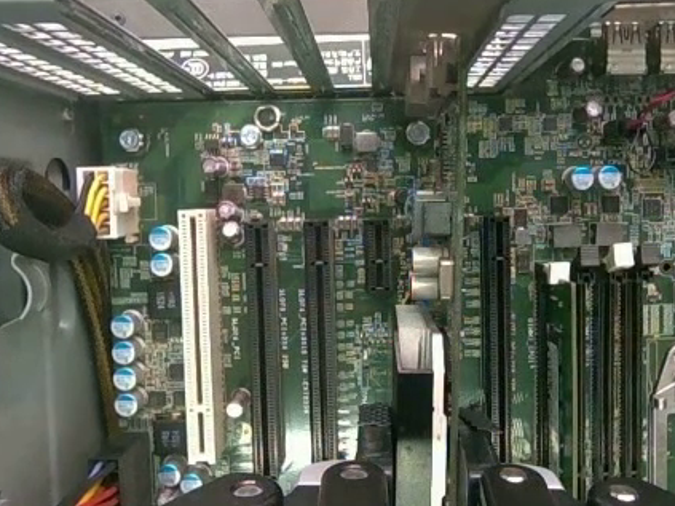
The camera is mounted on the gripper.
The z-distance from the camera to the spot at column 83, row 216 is 19.1 centimetres.
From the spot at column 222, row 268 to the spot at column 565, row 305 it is 12.1 centimetres.
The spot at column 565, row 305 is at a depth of 21.4 centimetres.
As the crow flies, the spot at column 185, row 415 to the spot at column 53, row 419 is 4.3 centimetres.
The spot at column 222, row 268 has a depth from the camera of 22.4 centimetres.
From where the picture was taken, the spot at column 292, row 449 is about 22.8 centimetres away.
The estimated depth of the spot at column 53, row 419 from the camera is 20.7 centimetres.
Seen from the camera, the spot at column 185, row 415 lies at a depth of 22.9 centimetres.
